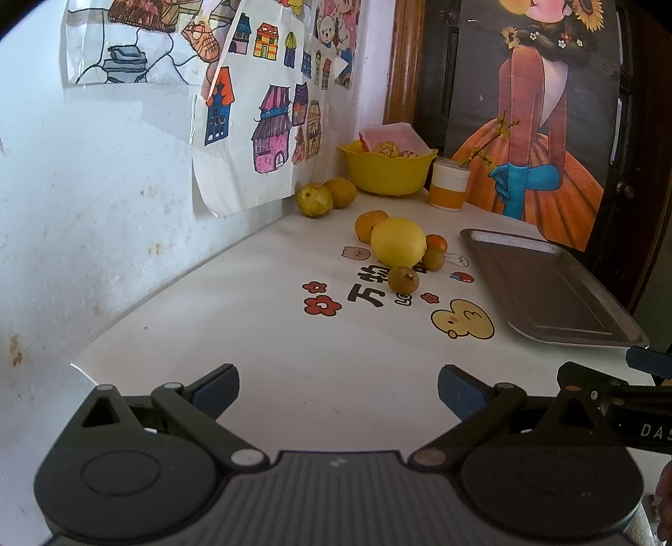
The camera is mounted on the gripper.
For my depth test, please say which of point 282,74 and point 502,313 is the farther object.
Point 282,74 sits farther back.

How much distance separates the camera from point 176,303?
Roughly 23 cm.

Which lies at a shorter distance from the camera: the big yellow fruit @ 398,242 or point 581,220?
Closer: the big yellow fruit @ 398,242

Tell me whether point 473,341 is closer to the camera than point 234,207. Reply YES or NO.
YES.

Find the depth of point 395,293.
29 cm, roughly.

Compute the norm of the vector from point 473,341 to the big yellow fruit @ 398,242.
Roughly 13 cm in a straight line.

